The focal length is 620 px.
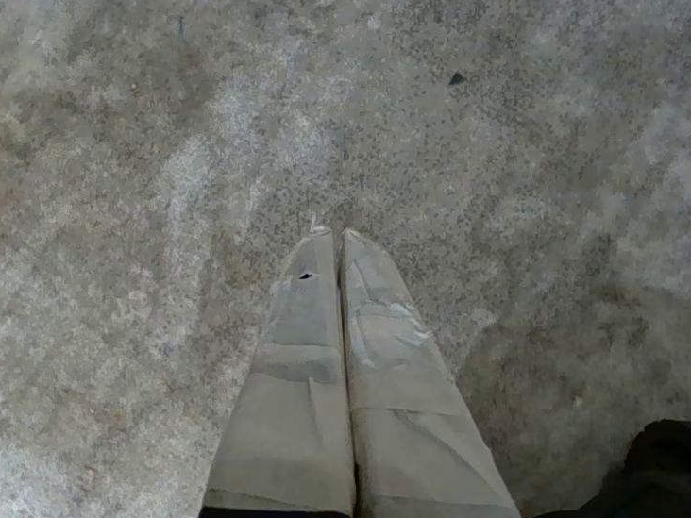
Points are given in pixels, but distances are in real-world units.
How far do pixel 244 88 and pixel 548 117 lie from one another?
0.28 metres

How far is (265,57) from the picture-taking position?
1.839ft

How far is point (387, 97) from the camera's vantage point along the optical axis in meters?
0.57

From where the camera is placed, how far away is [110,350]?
1.800ft

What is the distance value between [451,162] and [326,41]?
16.0cm

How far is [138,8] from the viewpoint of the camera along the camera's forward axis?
55.0cm

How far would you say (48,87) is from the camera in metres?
0.54

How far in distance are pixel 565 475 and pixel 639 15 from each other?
427 millimetres

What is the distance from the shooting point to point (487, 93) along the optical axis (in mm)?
579

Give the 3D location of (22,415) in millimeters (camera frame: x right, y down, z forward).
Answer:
(-307, 149, 541)

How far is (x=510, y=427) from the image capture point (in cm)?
58.5

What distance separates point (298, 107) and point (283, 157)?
4.8 cm

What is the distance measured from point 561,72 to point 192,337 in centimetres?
41.6

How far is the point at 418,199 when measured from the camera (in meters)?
0.57

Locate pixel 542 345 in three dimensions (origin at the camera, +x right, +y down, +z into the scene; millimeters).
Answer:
(180, 82, 586)

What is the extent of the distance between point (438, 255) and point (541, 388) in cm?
15.8

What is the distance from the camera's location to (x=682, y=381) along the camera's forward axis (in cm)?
59.8

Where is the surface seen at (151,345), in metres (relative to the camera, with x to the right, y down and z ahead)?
(-0.183, 0.082, 0.552)
